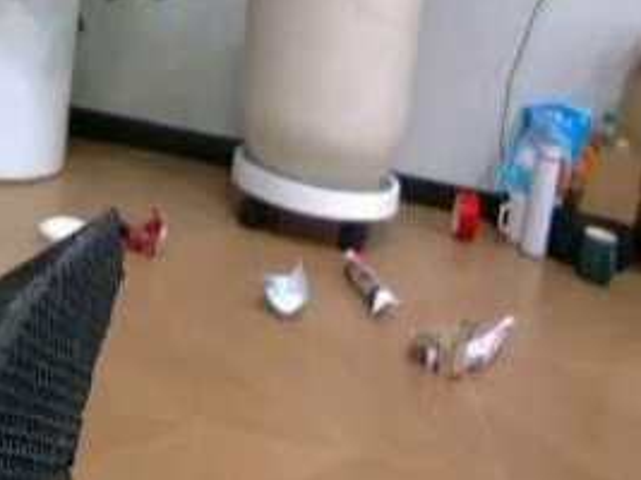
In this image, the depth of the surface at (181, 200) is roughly 1.79 m.
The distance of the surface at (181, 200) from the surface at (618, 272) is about 1.09 m.
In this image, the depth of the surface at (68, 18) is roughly 1.72 m.
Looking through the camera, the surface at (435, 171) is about 2.15 m away.
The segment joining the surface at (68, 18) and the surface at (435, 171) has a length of 1.00 m.
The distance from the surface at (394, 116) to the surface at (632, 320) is 0.61 m.
